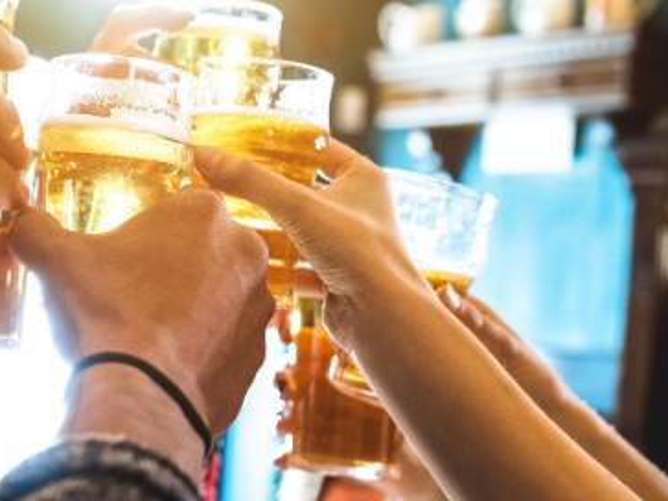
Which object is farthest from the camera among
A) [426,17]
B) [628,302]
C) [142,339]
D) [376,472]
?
[426,17]

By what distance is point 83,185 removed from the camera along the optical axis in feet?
3.54

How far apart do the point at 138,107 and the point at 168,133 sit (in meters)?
0.04

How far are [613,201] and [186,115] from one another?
5641 millimetres

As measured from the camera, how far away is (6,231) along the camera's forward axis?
3.73 ft

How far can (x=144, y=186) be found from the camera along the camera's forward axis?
3.54 feet

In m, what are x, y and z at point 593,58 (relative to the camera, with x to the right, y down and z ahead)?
(1.37, -1.02, 6.09)

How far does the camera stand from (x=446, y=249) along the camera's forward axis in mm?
1401

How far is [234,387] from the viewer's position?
0.90 meters

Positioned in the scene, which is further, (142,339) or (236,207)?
(236,207)

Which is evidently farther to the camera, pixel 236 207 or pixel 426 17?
pixel 426 17

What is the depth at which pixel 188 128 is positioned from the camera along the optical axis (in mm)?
1124

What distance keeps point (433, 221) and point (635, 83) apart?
16.1ft

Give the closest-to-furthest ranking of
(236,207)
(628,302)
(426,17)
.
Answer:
1. (236,207)
2. (628,302)
3. (426,17)

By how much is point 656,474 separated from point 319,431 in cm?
46

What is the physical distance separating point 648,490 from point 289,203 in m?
0.78

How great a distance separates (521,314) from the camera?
676 centimetres

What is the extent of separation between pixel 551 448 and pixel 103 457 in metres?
0.39

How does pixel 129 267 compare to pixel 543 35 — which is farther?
pixel 543 35

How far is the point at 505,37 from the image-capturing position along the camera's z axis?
6488 mm

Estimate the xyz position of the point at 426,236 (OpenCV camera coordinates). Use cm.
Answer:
(11, -2, 138)

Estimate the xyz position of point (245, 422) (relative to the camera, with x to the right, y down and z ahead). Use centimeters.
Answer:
(-50, 97, 644)

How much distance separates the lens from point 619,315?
6032mm
